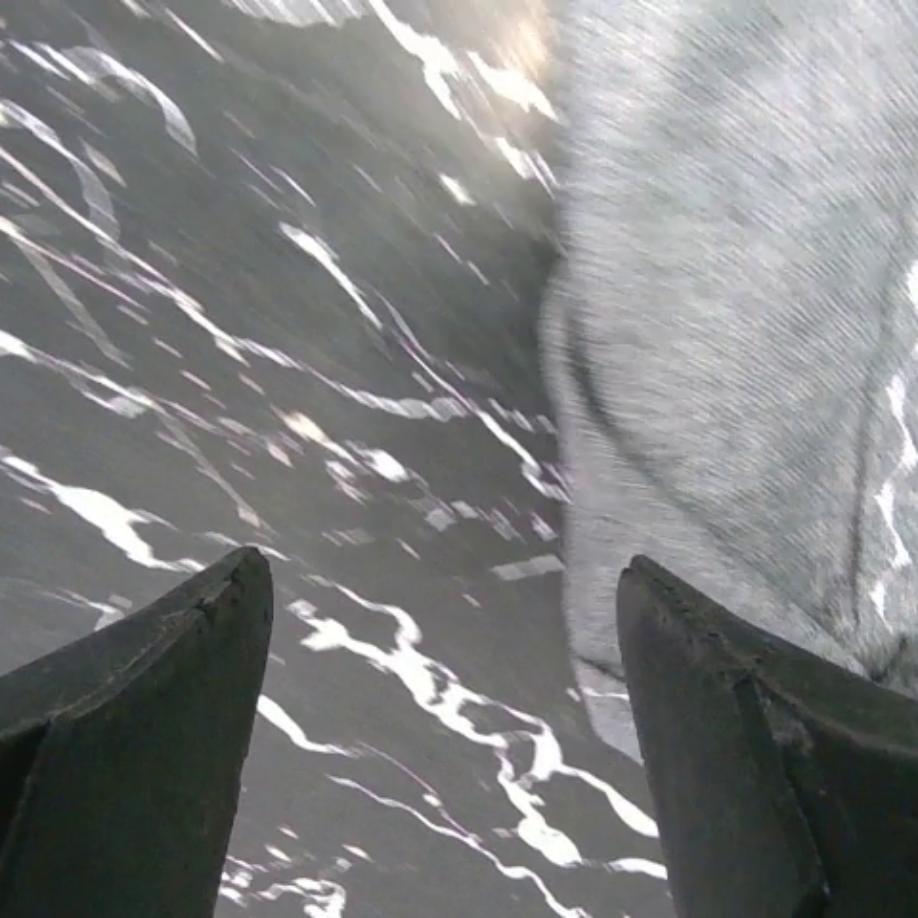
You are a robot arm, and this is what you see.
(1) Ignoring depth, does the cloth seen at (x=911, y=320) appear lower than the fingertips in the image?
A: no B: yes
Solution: A: no
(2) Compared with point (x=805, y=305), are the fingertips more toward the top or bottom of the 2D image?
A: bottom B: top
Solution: A: bottom
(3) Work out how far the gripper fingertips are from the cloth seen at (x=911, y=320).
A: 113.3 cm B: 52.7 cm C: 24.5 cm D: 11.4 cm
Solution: D: 11.4 cm
